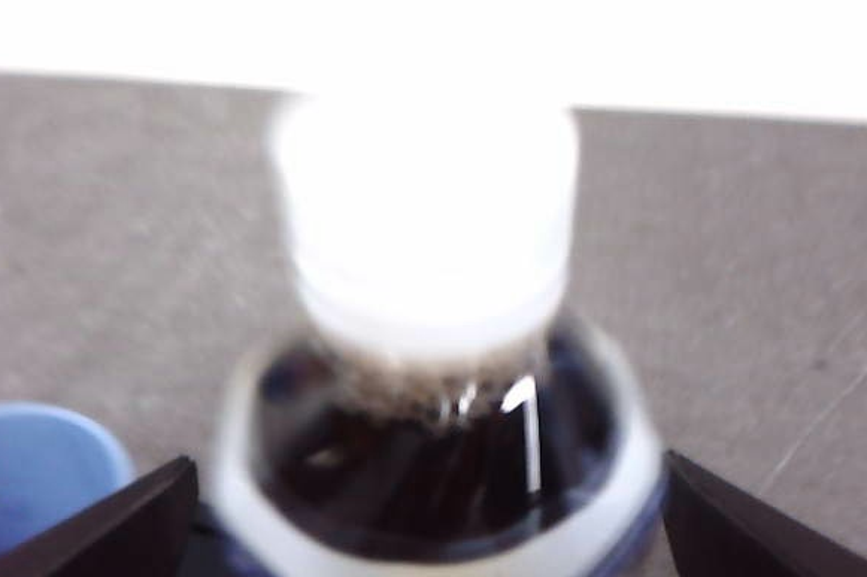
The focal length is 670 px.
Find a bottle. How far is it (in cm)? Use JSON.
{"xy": [439, 479], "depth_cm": 7.6}
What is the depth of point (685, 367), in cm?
33.0
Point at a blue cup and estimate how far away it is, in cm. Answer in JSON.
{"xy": [21, 465], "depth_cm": 18.0}
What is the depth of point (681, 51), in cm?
51.9
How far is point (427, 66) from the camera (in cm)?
56.2
